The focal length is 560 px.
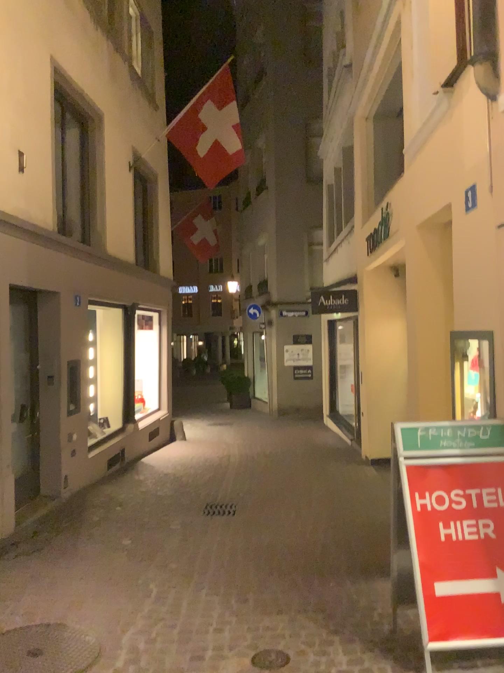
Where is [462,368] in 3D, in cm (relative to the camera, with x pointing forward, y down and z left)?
(401, 28, -151)

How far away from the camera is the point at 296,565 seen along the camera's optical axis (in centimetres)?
419

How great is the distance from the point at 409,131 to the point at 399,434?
2709mm

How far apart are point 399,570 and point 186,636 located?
1351 millimetres

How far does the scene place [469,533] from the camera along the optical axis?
2.88 m

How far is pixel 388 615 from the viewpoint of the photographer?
3.21 metres

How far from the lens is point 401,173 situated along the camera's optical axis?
16.2 feet

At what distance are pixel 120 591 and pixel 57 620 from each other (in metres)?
0.52

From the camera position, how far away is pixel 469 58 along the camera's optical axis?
10.5 feet

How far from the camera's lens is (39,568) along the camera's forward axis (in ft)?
13.7

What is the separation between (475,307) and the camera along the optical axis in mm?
3770

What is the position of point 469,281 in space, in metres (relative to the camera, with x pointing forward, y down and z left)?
(3.75, -0.32, -1.47)

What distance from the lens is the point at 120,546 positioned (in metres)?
4.69

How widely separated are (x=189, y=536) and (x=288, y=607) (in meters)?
1.73

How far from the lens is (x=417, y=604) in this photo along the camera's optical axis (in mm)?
2742

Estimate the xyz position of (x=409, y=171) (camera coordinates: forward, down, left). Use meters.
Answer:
(4.82, -1.36, -1.37)
